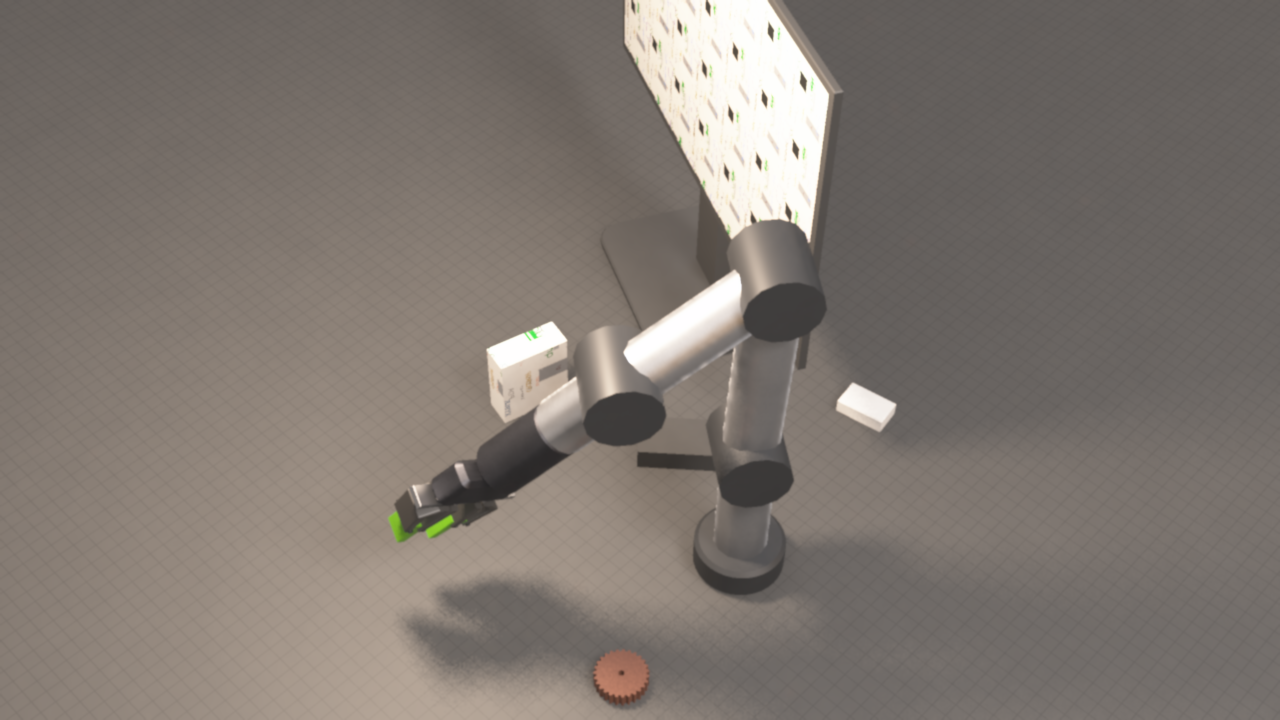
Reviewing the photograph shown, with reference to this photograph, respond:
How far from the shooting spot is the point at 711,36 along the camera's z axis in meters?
1.511

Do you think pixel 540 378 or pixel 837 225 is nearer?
pixel 540 378

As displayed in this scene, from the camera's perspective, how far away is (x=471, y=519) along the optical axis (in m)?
1.407

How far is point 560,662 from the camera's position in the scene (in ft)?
4.687

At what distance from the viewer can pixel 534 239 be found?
1798 millimetres

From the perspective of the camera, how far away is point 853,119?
1.950 metres

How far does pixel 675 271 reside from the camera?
1.753m

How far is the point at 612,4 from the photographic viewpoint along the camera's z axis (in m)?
2.102

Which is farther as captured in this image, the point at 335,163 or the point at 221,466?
the point at 335,163

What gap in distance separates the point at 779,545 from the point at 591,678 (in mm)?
211

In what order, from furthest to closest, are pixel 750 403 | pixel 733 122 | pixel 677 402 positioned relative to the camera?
pixel 677 402, pixel 733 122, pixel 750 403

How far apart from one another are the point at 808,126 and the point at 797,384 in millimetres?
400

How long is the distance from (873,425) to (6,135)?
1077mm

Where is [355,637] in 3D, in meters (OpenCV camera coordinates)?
(-0.255, 0.249, 1.442)

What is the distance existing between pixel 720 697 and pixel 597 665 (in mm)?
111

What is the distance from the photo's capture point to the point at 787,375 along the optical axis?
4.242 ft

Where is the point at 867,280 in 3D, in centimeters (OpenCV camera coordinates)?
(24.9, -8.7, 176.2)
